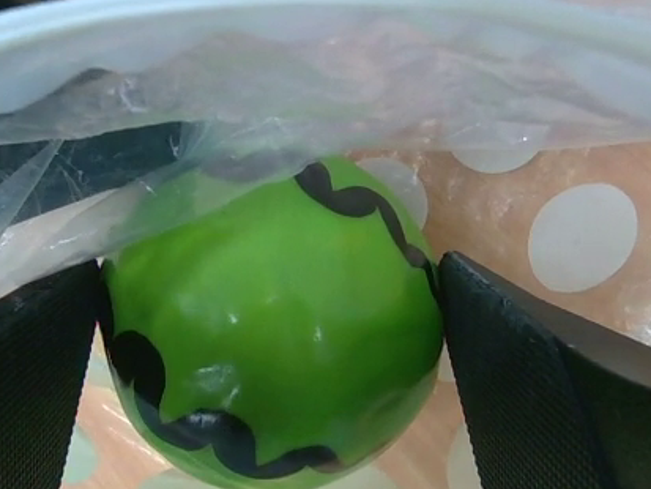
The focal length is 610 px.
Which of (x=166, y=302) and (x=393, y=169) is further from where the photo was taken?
(x=393, y=169)

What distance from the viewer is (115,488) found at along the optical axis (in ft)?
0.71

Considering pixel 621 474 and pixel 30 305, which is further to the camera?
pixel 30 305

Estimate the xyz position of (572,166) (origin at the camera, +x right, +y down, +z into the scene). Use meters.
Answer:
(0.067, -0.022, 0.171)

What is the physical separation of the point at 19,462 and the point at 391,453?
0.380 ft

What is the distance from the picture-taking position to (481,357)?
127 mm

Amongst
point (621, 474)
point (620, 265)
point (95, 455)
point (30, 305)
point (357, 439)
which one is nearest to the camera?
point (621, 474)

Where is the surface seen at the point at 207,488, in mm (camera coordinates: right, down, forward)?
(-40, 81, 208)

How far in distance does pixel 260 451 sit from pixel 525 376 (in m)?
0.05

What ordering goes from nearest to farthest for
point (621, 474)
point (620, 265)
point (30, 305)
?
point (621, 474)
point (30, 305)
point (620, 265)

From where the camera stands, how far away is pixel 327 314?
121 millimetres

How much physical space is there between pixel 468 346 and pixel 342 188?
0.140 feet

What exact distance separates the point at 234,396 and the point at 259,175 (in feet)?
0.15

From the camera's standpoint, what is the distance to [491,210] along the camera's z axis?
178 millimetres

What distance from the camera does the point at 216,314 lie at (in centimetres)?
11.9

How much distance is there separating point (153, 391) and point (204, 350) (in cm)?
1.5

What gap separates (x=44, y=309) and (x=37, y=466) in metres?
0.03

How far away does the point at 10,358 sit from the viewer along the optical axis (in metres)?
0.10

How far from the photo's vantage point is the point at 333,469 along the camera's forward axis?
0.432 ft

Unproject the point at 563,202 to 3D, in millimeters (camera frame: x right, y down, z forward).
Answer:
(65, -12, 172)

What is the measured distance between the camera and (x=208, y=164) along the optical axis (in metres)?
0.13

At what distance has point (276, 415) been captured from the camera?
12.1 cm

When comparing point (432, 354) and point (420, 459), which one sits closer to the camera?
point (432, 354)
